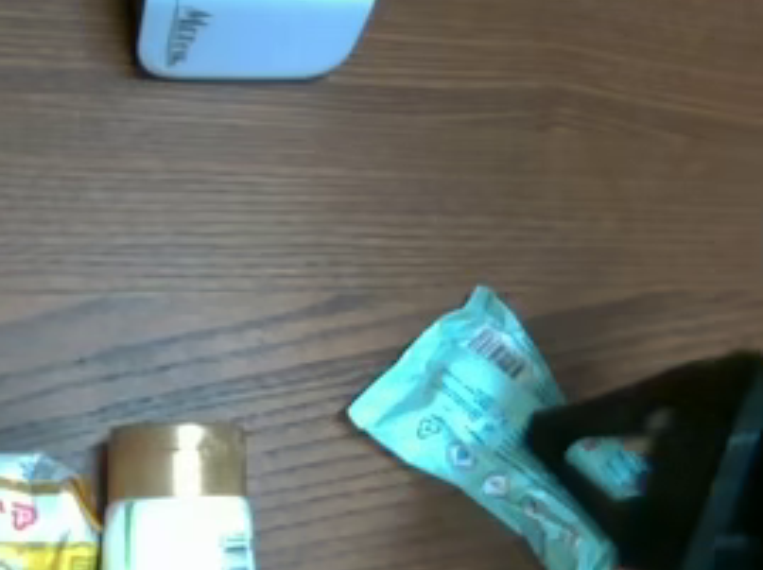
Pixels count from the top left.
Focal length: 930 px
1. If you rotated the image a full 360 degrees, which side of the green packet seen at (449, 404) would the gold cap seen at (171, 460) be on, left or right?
left
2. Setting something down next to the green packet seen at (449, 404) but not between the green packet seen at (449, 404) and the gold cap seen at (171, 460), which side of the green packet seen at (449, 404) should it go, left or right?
right
